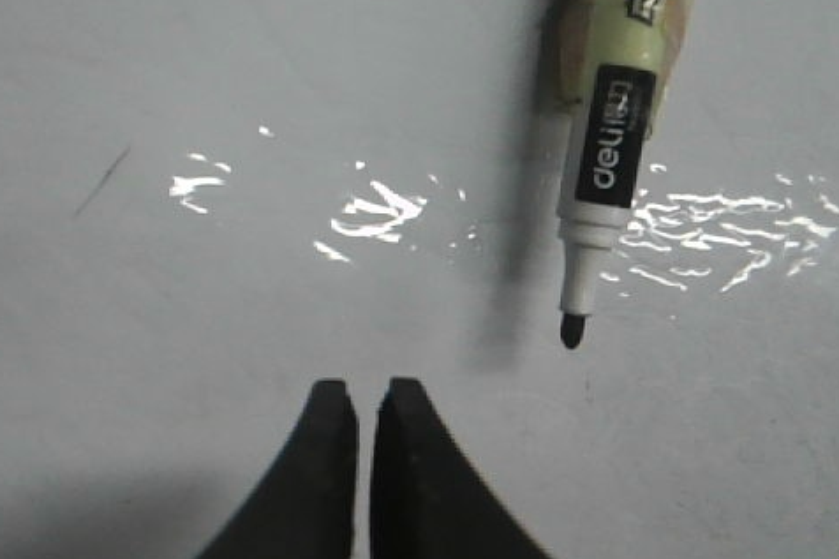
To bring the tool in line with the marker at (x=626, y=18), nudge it right.
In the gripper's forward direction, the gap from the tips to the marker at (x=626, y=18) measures 82mm.
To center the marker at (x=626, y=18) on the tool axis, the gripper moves 54mm right and 43mm up.
